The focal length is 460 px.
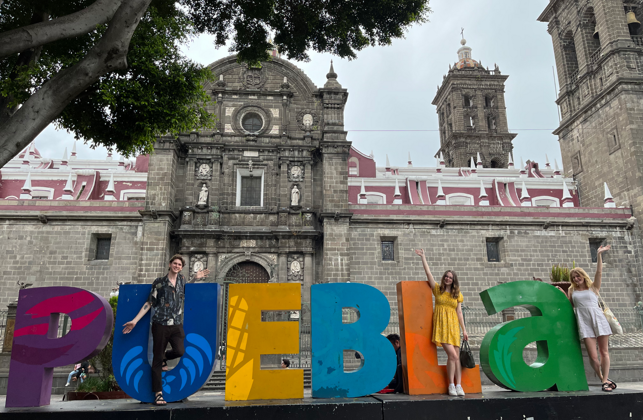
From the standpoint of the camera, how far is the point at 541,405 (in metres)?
4.76

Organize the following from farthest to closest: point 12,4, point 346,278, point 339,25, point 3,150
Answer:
point 346,278
point 339,25
point 12,4
point 3,150

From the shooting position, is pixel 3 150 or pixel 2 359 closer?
pixel 3 150

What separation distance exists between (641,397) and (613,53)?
72.6 ft

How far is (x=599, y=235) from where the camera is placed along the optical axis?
1983 cm

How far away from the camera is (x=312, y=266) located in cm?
1838

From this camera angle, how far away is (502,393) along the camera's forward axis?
538 cm

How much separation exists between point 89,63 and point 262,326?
395 centimetres

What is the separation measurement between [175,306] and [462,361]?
3.42 meters

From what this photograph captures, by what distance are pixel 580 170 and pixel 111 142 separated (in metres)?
23.9

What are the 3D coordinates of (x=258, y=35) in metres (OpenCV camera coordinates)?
(-1.41, -3.91, 10.30)

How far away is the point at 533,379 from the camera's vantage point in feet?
17.9

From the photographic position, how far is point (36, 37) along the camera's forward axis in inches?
225

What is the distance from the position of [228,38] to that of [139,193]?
14116 millimetres

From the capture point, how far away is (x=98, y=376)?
1085cm

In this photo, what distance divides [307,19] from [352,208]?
33.2 ft

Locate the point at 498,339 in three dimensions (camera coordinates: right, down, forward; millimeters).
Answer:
(2130, 1560, 5539)

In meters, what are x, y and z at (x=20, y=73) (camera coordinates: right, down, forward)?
(-4.73, -2.14, 7.23)

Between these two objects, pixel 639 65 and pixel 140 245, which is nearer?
pixel 140 245

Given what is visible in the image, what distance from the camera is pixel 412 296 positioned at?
571 centimetres

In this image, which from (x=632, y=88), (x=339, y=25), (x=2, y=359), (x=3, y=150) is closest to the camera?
(x=3, y=150)

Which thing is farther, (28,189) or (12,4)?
(28,189)

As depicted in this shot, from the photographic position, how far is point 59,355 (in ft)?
16.7
